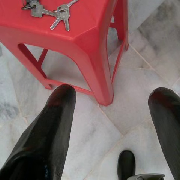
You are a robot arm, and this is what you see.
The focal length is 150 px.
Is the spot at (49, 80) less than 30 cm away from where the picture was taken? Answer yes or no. no
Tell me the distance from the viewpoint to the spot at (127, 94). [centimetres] about 66.8 cm
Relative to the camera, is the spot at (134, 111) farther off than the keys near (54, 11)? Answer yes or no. yes
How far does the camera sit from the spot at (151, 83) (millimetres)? about 666 mm
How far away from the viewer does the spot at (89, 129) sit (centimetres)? about 65.4 cm
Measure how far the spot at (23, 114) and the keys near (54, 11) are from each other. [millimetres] about 562 mm
